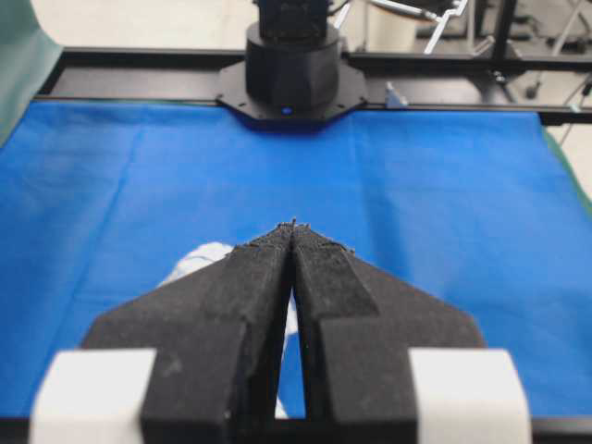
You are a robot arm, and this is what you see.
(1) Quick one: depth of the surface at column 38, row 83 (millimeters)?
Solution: In camera coordinates, the surface at column 38, row 83 has a depth of 747 mm.
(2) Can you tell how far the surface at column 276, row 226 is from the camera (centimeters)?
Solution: From the lens, the surface at column 276, row 226 is about 62.1 cm away.
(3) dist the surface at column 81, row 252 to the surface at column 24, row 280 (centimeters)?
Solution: In the real scene, the surface at column 81, row 252 and the surface at column 24, row 280 are separated by 6.0 cm, point to point.
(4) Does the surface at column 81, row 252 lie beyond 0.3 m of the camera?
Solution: Yes
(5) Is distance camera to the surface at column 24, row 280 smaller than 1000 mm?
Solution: Yes
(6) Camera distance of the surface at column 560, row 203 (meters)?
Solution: The surface at column 560, row 203 appears at a camera distance of 0.660 m.
